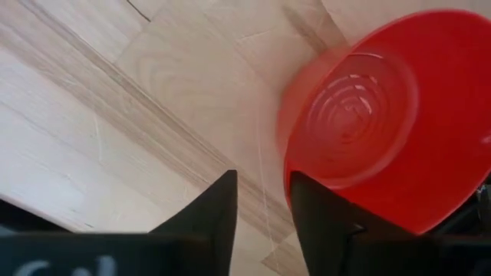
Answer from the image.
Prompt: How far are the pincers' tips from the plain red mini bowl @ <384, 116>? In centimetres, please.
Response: Close to 9.4cm.

